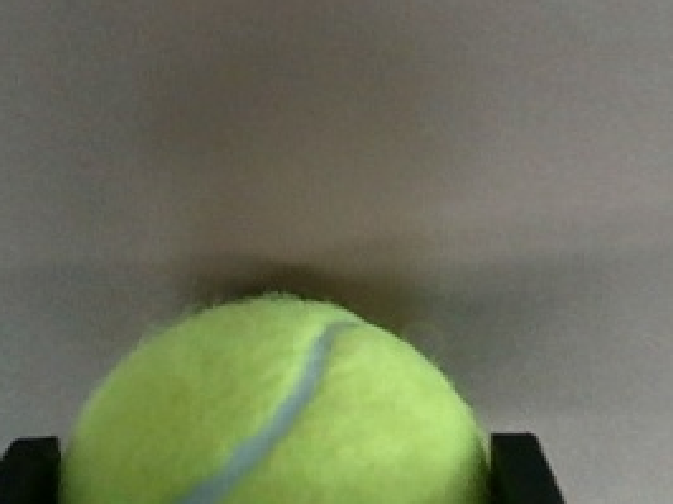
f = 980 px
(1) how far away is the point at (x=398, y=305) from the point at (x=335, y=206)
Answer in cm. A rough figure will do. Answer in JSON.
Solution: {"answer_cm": 2}
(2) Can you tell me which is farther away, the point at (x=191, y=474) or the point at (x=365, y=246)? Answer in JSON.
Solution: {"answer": "point at (x=365, y=246)"}
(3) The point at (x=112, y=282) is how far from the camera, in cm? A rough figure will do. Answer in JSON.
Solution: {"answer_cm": 17}
